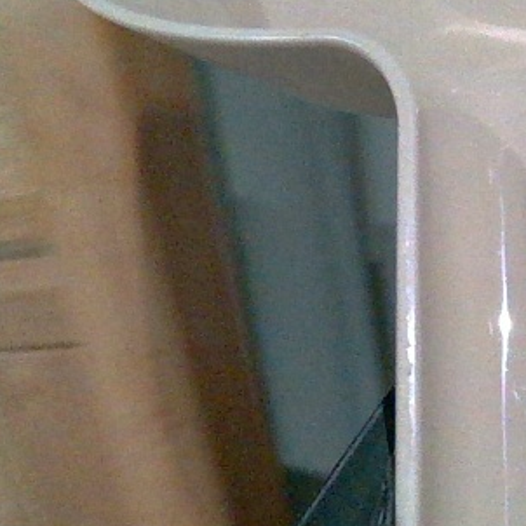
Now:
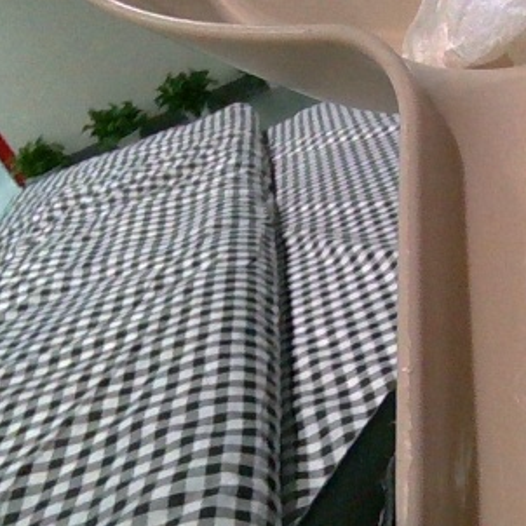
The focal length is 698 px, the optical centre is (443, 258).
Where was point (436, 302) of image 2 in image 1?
moved
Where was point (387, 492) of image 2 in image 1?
on the gripper
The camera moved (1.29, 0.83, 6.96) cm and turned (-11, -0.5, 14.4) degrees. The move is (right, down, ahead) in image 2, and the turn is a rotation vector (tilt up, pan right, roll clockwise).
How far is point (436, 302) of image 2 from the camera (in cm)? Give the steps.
Same point in image 1: it moved, so can't triangulate
Depth by eye ≈ 9.0 cm
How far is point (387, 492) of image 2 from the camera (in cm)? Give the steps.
Same point in image 1: it moves with the camera, so can't triangulate
Depth by eye ≈ 7.7 cm
